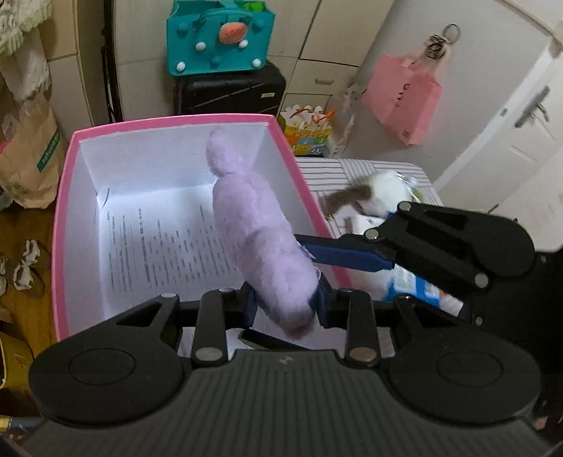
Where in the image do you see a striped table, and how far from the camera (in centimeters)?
(327, 172), 39.8 centimeters

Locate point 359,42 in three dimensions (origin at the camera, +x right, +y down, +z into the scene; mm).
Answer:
(329, -768, 934)

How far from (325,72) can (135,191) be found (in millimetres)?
1056

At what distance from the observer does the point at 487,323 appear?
0.288 feet

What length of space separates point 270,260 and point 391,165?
0.423 metres

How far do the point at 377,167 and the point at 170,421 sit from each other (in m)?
0.472

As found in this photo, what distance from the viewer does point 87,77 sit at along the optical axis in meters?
0.700

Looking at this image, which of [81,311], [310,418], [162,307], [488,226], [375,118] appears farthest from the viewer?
[375,118]

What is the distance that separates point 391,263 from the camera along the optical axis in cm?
13.0

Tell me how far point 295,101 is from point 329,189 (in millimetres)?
918

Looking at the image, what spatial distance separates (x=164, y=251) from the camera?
10.16 inches

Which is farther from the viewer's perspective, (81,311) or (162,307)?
(81,311)

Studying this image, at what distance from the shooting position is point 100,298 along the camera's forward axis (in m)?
0.198

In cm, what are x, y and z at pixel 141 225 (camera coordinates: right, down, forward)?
(-15.9, 0.9, 26.3)

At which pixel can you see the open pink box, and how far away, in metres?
(62, 225), 0.140 metres

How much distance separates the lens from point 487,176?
35.89 inches

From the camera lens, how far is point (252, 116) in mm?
249

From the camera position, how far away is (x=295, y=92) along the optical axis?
43.40 inches

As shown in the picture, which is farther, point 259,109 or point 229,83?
point 259,109
